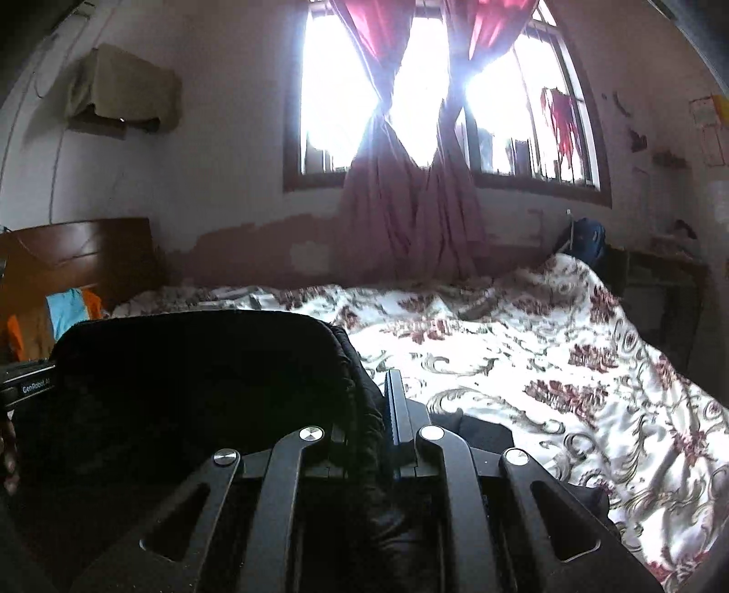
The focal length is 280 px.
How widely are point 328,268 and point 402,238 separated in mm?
355

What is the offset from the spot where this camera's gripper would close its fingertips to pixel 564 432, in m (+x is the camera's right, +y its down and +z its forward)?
(0.230, 0.109, 0.115)

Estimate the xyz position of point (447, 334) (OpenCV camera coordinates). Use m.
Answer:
(0.146, 0.047, 0.490)

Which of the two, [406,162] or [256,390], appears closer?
[256,390]

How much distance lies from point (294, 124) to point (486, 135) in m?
0.924

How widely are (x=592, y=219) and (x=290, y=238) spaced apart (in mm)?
1577

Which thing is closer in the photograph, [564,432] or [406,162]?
[564,432]

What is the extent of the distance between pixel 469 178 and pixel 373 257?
1.813ft

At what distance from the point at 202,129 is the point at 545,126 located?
6.066ft

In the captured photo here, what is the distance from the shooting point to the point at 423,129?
3.592ft

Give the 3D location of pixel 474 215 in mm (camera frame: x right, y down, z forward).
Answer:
(462, -397, 1096)

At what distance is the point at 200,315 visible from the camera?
0.178 metres

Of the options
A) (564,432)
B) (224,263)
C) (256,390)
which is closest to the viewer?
(256,390)

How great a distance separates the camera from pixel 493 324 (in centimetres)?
61.8

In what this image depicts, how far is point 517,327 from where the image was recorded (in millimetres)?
723

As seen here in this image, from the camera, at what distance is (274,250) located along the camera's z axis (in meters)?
1.248

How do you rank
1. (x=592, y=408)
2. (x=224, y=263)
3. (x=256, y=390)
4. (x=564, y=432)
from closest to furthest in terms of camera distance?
(x=256, y=390) → (x=564, y=432) → (x=592, y=408) → (x=224, y=263)

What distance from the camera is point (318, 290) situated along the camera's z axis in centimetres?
98.5

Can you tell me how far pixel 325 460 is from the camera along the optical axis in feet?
0.249

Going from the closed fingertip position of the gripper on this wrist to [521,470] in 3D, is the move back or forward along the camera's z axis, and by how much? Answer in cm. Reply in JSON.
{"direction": "back", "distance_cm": 7.2}

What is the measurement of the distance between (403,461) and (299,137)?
1.371 meters

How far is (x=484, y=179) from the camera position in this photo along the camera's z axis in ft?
3.619

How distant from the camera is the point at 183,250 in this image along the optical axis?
1.266m

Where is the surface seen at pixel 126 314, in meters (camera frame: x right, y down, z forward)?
(-1.062, 0.025, 0.907)

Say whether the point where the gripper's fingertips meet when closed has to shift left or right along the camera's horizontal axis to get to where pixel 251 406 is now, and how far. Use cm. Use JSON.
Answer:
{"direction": "left", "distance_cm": 8.5}

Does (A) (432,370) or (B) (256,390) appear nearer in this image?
(B) (256,390)

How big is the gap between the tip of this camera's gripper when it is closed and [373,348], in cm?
36.8
